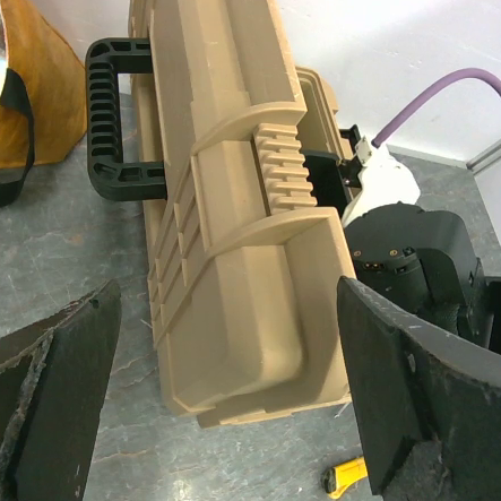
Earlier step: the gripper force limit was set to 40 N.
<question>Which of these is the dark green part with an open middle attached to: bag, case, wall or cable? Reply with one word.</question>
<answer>Case</answer>
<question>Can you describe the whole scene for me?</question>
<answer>A large tan plastic case with a dark green handle stands on a grey floor between two dark gripper fingers. A brown and black bag is at the upper left, and black equipment with a white part and a purple cable is on the right. A small yellow and black object lies on the floor near the bottom, and there are white walls behind.</answer>
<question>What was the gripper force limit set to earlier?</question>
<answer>The gripper force limit was set to 40 N.</answer>
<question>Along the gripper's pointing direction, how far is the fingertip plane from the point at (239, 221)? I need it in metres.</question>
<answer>0.047m</answer>
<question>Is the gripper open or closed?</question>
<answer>It is open.</answer>
